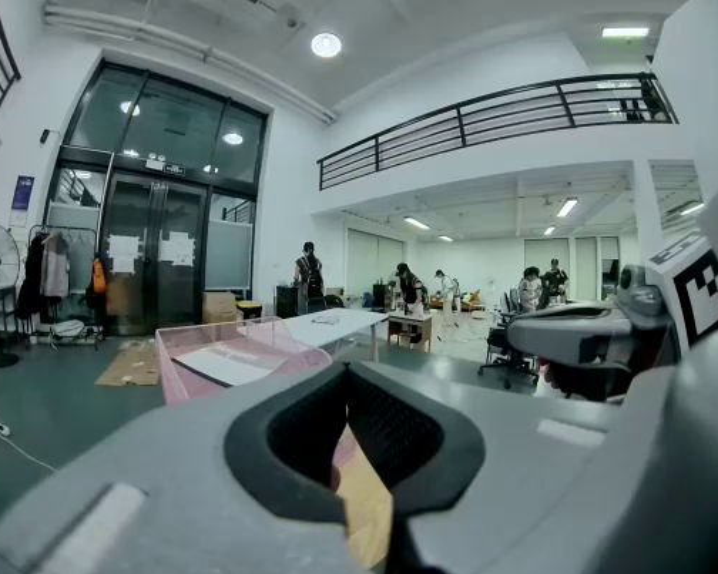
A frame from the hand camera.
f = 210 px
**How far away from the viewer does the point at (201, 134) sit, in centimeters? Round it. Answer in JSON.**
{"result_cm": 260}

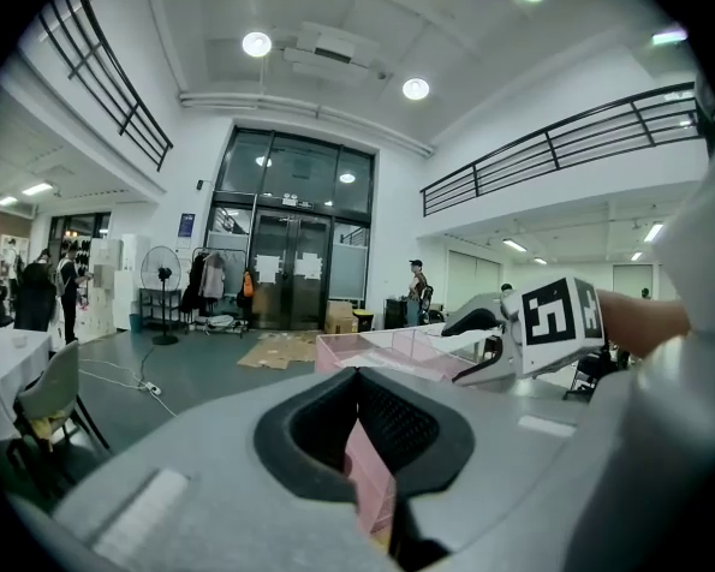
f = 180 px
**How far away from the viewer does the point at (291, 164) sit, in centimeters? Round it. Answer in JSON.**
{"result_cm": 339}

